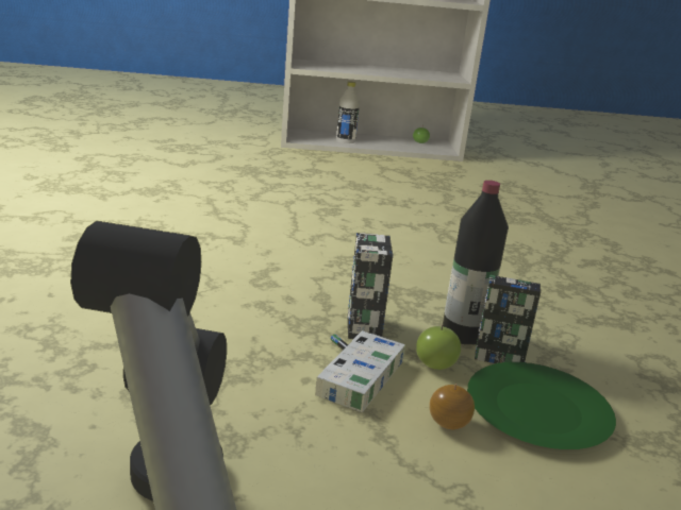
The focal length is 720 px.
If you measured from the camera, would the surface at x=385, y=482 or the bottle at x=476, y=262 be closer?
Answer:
surface at x=385, y=482
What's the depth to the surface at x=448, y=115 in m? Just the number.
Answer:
2.68
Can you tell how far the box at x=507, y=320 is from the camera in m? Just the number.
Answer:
1.28
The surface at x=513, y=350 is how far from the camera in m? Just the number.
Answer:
1.30
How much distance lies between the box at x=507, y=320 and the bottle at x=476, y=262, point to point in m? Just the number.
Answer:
0.12
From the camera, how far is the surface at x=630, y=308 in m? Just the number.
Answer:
1.58
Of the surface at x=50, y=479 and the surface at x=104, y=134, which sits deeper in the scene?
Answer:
surface at x=104, y=134
